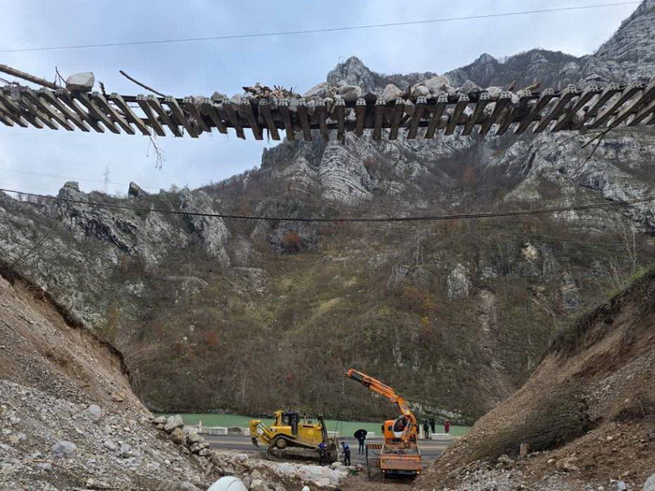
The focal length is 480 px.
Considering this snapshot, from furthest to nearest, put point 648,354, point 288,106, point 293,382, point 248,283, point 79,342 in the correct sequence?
point 248,283, point 293,382, point 79,342, point 648,354, point 288,106

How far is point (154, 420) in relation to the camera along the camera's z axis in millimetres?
9320

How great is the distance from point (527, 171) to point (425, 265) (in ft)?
104

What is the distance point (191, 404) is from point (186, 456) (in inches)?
1412

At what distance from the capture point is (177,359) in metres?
48.1

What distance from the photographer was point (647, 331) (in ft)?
30.3

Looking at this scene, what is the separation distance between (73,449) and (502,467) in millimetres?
6374

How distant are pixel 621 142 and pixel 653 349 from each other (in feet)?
238

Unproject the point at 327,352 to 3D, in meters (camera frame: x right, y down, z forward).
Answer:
(0.05, 10.96, 48.94)

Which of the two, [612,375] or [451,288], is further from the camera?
[451,288]

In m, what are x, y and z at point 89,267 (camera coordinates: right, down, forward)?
(-27.05, 2.55, 54.12)

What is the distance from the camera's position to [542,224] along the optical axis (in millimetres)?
63562

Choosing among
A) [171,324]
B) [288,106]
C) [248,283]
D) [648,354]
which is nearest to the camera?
[288,106]

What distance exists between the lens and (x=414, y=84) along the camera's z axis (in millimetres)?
6125

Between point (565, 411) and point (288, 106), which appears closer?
point (288, 106)

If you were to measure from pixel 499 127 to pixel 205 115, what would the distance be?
381 centimetres

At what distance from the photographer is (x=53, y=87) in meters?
6.06

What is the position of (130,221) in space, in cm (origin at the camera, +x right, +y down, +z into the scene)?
(-2708, -334, 6550)

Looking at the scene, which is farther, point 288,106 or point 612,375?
point 612,375

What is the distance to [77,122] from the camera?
631cm

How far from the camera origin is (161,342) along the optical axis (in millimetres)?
46688

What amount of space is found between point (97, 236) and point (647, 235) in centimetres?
6729

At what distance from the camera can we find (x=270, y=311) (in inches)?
2470
